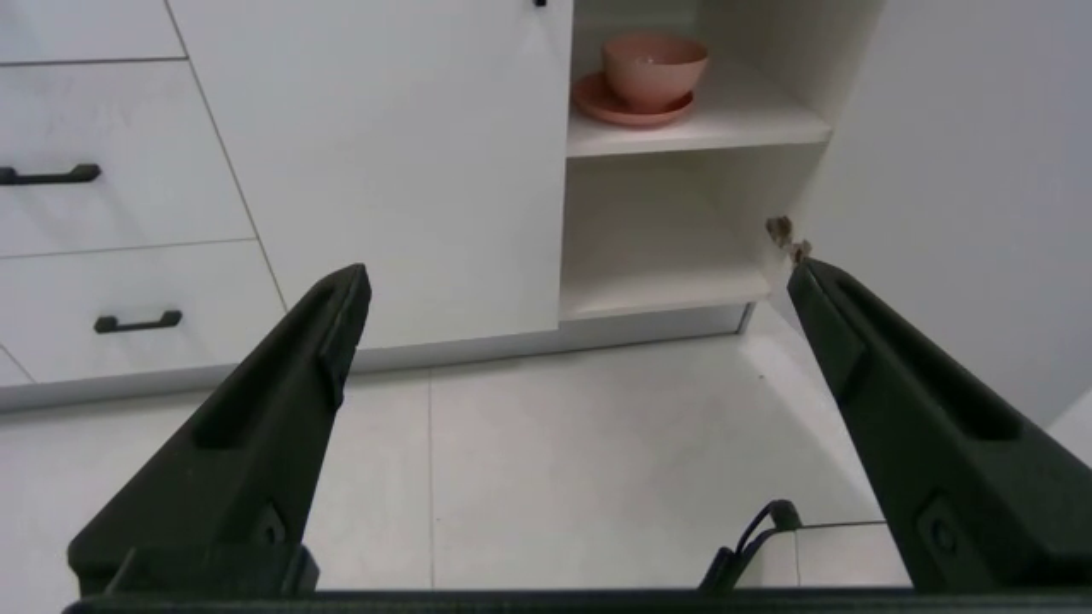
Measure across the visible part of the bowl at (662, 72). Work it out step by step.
Real size ≈ 12.5 cm
Opposite edges: (604, 72), (702, 72)
Size in pixels = 702 - 604 = 98 px
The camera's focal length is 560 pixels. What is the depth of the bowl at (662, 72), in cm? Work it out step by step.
Distance from the camera = focal length · real size / size in pixels = 560 · 12.5 / 98 = 71.4 cm
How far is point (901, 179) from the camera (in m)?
0.66
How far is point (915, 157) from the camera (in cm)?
63.5
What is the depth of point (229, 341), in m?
0.77
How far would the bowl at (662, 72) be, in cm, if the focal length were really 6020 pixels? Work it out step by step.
Distance from the camera = focal length · real size / size in pixels = 6020 · 12.5 / 98 = 767.9 cm
